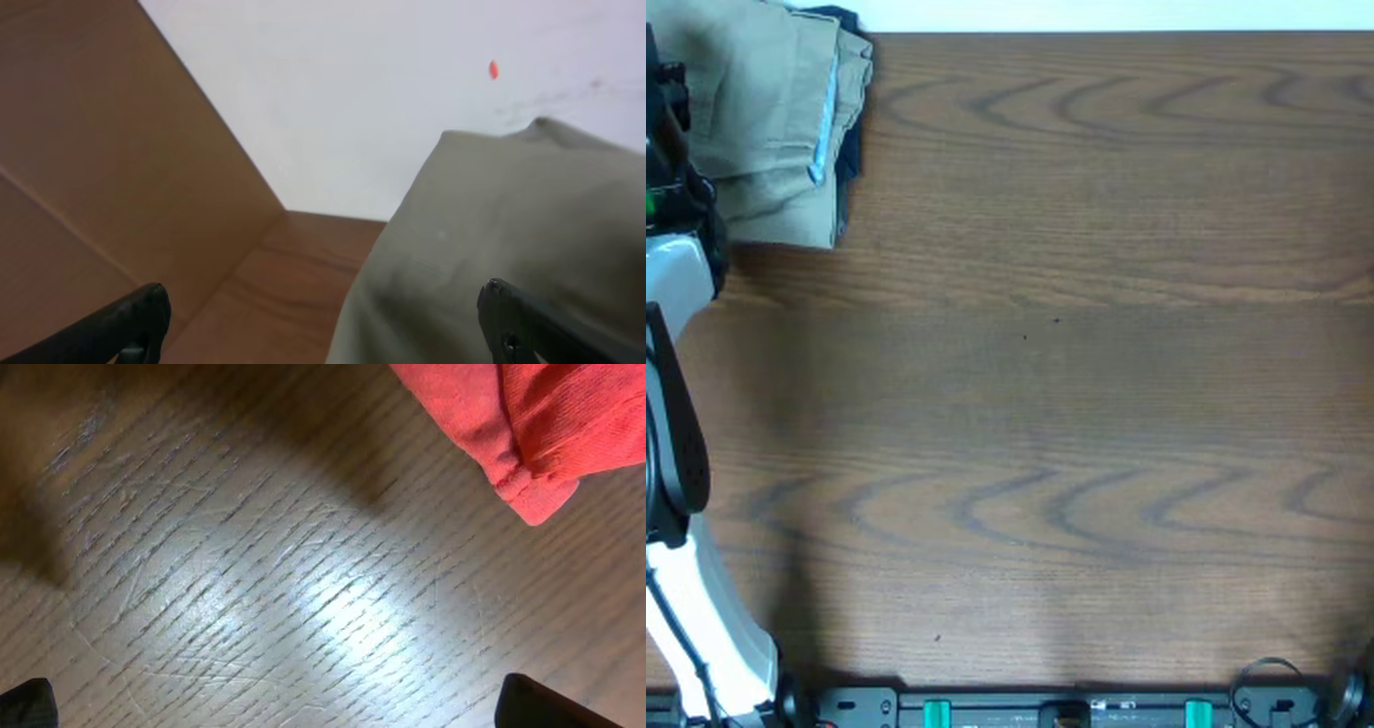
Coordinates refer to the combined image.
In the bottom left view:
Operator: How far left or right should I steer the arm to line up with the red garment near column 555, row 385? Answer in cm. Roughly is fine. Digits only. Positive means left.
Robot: -6
